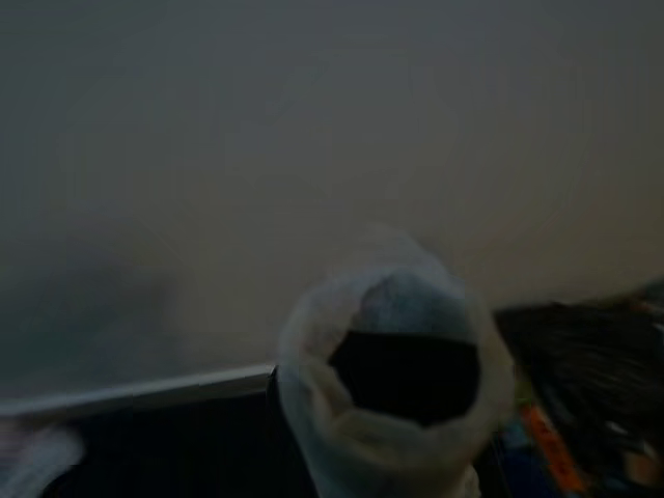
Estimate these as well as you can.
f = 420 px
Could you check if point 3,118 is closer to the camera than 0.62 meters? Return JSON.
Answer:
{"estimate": true}
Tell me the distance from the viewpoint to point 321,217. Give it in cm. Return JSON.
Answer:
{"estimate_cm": 43.5}
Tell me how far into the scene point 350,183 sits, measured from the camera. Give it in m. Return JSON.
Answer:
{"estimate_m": 0.407}
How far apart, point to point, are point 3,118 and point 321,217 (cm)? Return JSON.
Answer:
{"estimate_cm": 26.7}
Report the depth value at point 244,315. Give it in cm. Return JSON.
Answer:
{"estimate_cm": 55.3}
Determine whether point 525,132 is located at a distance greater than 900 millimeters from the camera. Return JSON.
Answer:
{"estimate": false}
